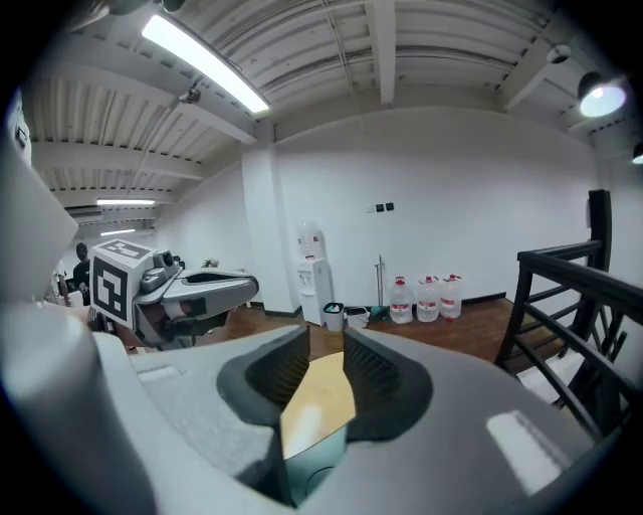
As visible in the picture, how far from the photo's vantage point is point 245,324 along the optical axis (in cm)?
192.3

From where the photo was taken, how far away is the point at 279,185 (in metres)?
1.849

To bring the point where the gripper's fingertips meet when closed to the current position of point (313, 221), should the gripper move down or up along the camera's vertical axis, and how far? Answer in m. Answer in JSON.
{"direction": "up", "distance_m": 0.485}

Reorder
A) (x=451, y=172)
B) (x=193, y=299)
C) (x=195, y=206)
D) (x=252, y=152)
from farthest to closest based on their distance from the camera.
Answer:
(x=195, y=206), (x=252, y=152), (x=451, y=172), (x=193, y=299)

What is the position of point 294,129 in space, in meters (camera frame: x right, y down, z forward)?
(-0.415, -1.708, 1.617)

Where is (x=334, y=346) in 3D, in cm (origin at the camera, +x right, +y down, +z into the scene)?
(7.5, 86.8, 139.7)

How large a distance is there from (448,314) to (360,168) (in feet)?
6.380

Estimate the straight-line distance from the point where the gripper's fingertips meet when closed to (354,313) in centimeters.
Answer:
172.0

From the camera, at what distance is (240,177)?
203.2 cm

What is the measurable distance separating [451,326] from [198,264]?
175.96 inches

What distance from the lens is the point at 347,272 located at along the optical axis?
1.858 m

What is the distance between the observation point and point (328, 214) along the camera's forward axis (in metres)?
1.791

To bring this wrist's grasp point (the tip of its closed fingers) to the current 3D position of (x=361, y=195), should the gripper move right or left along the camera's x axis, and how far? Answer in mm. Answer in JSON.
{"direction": "right", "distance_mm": 404}

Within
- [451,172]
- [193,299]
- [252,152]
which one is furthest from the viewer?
[252,152]

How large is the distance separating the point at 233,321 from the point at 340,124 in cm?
308.5

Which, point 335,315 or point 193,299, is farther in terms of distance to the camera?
point 335,315

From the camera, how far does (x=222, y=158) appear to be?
205.8cm

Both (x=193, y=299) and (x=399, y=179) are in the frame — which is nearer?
(x=193, y=299)

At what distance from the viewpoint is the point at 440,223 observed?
1443 mm

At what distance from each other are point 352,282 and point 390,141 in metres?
1.741

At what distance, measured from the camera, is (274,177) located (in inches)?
69.52

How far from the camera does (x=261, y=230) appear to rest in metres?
1.878

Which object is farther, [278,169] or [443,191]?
[278,169]

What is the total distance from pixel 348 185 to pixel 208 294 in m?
1.817

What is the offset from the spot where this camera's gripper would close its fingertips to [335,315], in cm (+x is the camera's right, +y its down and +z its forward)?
(10.0, 55.4, 148.7)

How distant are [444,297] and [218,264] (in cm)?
335.8

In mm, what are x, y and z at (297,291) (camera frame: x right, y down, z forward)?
(-399, 443, 2076)
